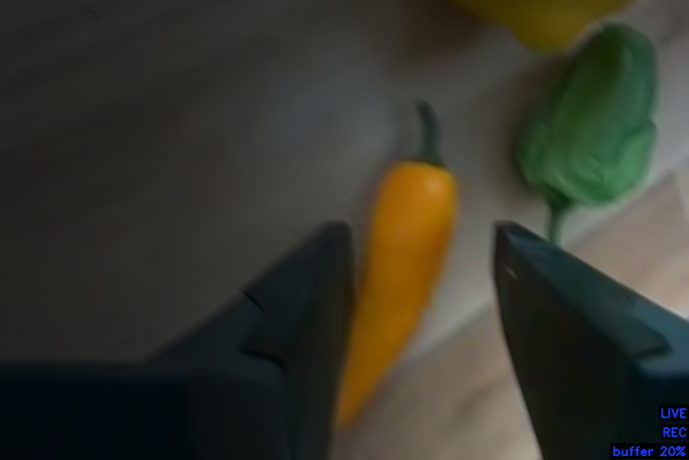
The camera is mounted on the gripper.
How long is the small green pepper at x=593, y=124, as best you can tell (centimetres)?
4.0 centimetres.

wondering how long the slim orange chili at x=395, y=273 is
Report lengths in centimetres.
5.4 centimetres.

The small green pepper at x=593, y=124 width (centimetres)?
2.6 centimetres.

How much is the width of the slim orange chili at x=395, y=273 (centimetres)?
1.5 centimetres.

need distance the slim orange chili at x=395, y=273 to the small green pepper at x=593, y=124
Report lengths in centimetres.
5.1 centimetres.

